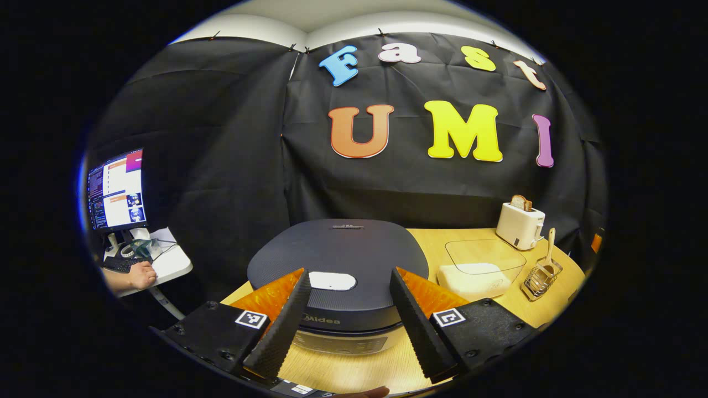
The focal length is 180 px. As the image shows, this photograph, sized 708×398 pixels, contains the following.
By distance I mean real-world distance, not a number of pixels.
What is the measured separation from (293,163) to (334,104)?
0.389 m

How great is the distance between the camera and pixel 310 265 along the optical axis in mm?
164

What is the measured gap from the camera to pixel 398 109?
0.631 m

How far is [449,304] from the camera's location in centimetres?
7.7

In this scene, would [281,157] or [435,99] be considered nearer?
[435,99]

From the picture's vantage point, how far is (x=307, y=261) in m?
0.172

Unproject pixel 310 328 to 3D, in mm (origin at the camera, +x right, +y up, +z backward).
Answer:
(-40, -136, -118)

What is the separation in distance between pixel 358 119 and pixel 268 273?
746 mm

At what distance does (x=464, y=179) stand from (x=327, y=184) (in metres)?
0.594

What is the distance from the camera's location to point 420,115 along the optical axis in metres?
0.603

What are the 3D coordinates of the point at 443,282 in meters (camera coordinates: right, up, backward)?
(0.196, -0.200, -0.305)

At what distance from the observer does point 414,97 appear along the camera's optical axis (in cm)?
58.9

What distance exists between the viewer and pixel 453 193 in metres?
0.633

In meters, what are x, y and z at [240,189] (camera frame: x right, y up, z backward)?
(-0.530, 0.059, -0.701)

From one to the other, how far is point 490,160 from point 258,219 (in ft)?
3.617

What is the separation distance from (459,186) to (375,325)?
2.226ft

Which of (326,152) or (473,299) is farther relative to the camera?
(326,152)

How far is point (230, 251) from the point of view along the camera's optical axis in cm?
67.8

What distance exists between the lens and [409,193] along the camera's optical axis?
68.9 cm

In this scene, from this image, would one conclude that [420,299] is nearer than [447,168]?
Yes

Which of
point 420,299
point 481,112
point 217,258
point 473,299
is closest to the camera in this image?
point 420,299

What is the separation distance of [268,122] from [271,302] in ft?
3.033

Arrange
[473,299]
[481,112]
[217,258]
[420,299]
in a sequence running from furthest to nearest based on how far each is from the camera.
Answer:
[217,258] → [481,112] → [473,299] → [420,299]
